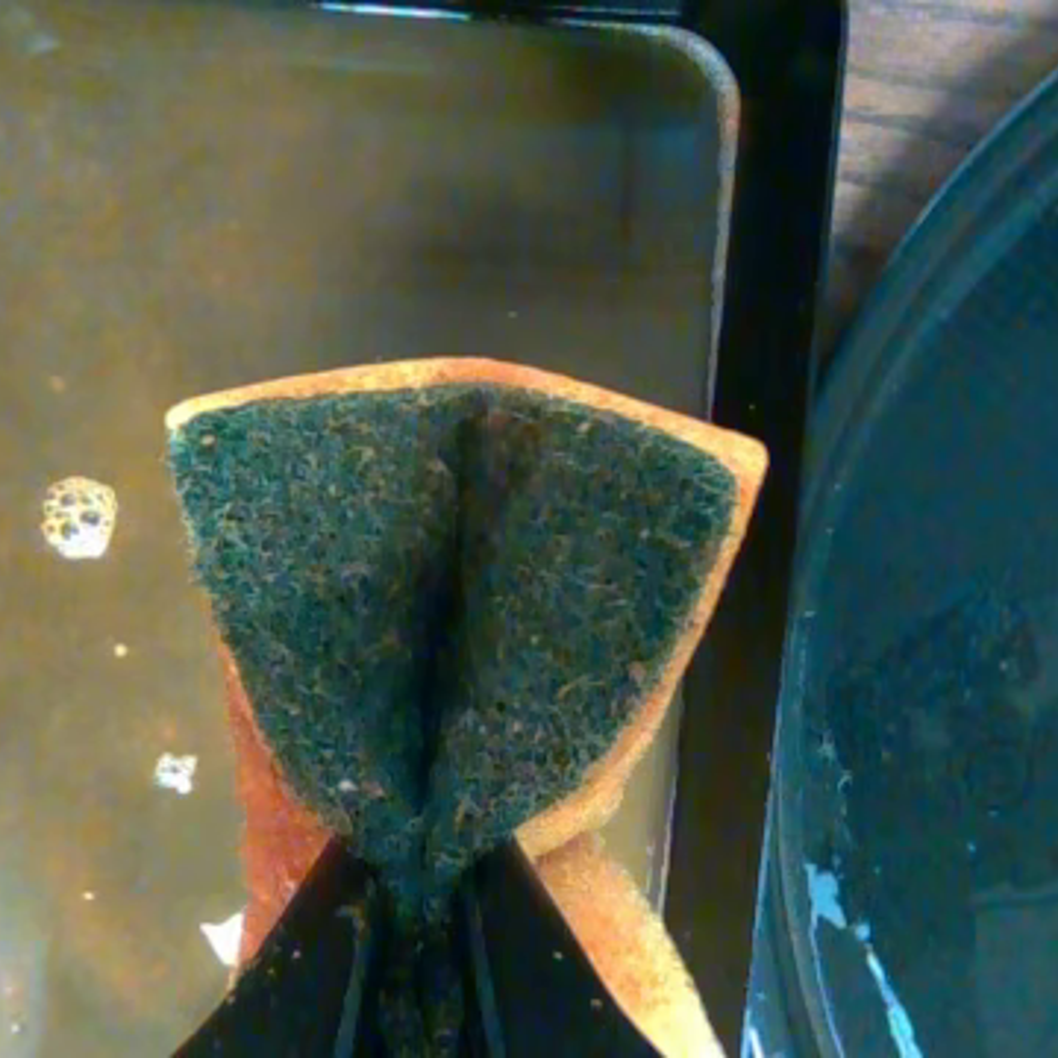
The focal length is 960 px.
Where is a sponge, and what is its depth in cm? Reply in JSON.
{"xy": [465, 518], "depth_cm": 8.6}
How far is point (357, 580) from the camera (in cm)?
8.3
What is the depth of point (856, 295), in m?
0.195
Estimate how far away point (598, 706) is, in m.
0.083
